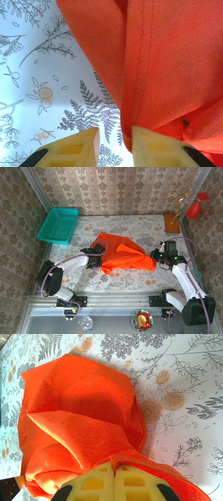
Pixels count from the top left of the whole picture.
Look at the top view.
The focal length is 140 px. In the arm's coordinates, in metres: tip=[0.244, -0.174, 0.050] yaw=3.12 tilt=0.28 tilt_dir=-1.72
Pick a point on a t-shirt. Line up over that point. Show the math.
T-shirt: pixel (167, 62)
Where the gripper would land: (113, 113)
Error right in the picture ≈ 0.035 m
Error up in the picture ≈ 0.048 m
Picture right, in the arm's axes = (cos(yaw), sin(yaw)) = (cos(3.12), sin(3.12)) = (-1.000, 0.022)
Picture up, in the arm's axes = (-sin(yaw), cos(yaw)) = (-0.022, -1.000)
Move = error right × picture right + error up × picture up = 0.035 × (-1.000, 0.022) + 0.048 × (-0.022, -1.000) = (-0.036, -0.047) m
Goal = tip + move = (0.244, -0.174) + (-0.036, -0.047) = (0.208, -0.221) m
Length of the move = √((-0.036)² + (-0.047)²) = 0.059 m
Lined up to begin with (within 0.02 m)? 0.059 ≥ 0.02, so no
